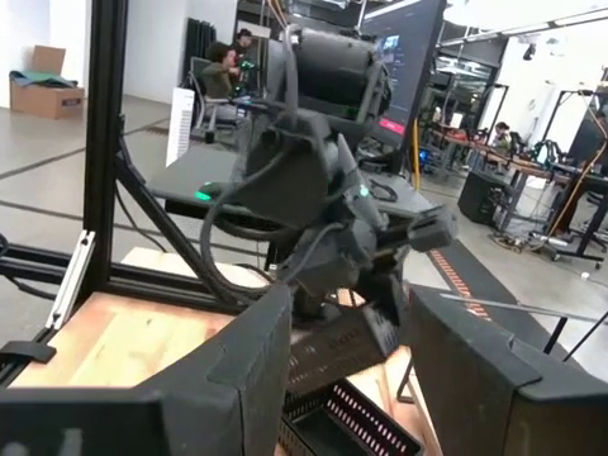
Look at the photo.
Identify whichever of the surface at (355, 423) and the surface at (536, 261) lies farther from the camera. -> The surface at (536, 261).
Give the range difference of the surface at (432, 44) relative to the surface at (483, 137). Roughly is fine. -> -4.2 metres.
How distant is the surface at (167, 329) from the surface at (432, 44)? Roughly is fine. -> 0.8 metres.
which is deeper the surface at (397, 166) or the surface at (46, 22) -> The surface at (46, 22).
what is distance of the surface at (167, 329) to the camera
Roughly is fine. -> 0.6 metres.
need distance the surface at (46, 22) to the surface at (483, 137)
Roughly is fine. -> 5.7 metres.
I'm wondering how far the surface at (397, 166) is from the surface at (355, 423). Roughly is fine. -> 1.0 metres.
